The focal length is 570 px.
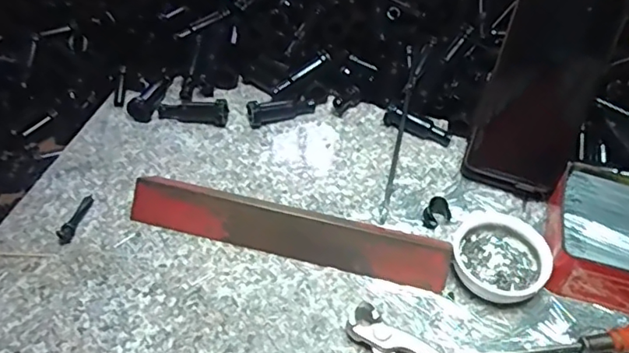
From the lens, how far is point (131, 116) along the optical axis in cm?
56.9

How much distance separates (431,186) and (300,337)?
7.39 inches

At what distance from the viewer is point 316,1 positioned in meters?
0.59

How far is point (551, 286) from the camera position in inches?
17.21

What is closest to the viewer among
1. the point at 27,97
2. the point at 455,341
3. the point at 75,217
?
the point at 455,341

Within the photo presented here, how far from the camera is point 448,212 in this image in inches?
18.81

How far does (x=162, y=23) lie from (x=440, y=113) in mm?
309

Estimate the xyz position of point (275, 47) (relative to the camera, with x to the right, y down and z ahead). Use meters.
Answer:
(-0.040, -0.135, 0.592)

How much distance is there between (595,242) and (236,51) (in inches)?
14.85

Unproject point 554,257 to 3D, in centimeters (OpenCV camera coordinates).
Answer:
(18.1, 6.1, 42.5)

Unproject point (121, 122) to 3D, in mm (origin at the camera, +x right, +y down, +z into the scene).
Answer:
(-194, -54, 566)

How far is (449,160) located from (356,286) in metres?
0.17

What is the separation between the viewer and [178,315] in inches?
16.61

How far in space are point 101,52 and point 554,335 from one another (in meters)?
0.51

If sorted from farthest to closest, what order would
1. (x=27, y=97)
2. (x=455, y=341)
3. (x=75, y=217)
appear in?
(x=27, y=97), (x=75, y=217), (x=455, y=341)

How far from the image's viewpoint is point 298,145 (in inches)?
21.55

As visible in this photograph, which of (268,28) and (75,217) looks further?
(268,28)

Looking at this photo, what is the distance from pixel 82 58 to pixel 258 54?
18.4 centimetres

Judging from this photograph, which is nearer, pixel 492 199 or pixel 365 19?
pixel 492 199

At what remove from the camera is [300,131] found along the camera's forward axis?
0.56 m

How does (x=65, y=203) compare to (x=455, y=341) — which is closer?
(x=455, y=341)

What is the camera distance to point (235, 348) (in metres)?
0.41

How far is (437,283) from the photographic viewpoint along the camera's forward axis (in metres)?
0.44
